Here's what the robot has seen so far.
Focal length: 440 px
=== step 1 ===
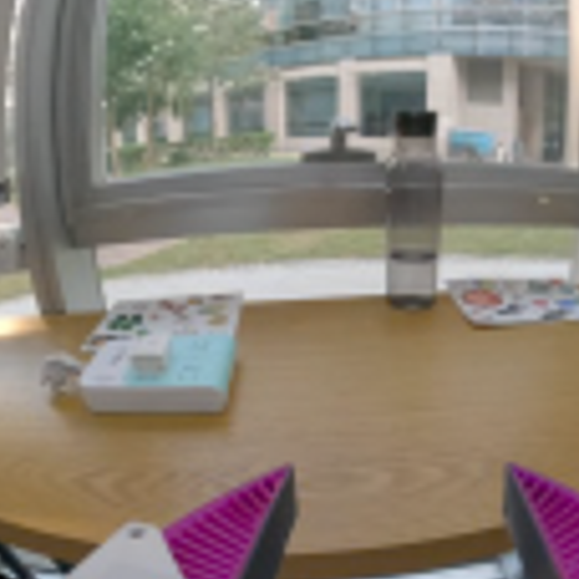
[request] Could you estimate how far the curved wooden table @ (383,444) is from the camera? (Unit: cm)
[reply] 19.8
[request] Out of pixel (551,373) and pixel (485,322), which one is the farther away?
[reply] pixel (485,322)
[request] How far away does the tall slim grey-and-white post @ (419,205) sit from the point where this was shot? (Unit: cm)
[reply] 30.4
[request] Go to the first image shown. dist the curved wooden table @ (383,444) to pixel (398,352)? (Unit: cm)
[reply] 8.8
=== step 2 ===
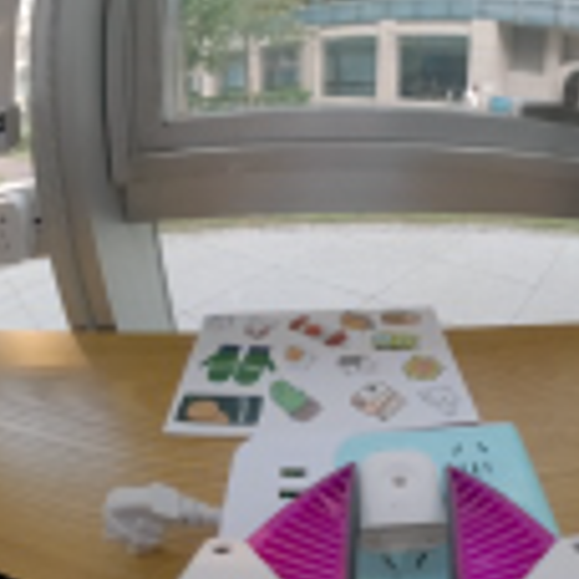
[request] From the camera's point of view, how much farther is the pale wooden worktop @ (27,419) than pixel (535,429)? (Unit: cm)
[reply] 6.1
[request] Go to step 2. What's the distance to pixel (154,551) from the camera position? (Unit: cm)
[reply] 23.0
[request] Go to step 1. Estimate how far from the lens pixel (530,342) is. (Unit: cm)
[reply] 26.5
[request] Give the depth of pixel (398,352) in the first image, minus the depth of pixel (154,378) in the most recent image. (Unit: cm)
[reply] -11.1
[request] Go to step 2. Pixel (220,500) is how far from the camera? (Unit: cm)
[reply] 26.5
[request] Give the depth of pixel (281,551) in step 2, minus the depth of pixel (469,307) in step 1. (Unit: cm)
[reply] -22.4
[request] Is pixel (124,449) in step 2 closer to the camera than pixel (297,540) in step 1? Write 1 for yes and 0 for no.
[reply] 0
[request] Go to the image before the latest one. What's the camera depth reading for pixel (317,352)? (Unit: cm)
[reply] 28.4
